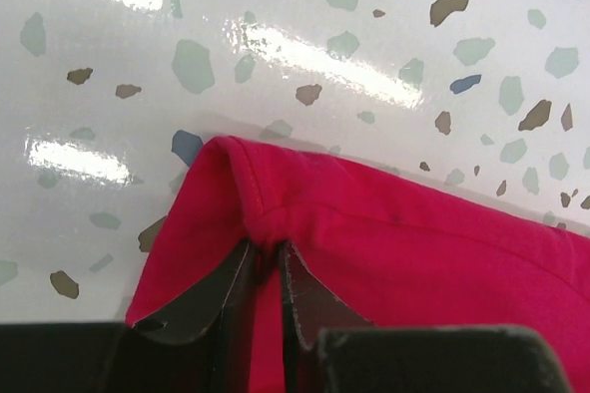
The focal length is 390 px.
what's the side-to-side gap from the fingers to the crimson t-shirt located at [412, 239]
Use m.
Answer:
Right 0.064 metres.
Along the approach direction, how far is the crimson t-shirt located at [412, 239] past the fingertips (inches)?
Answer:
0.7 inches.
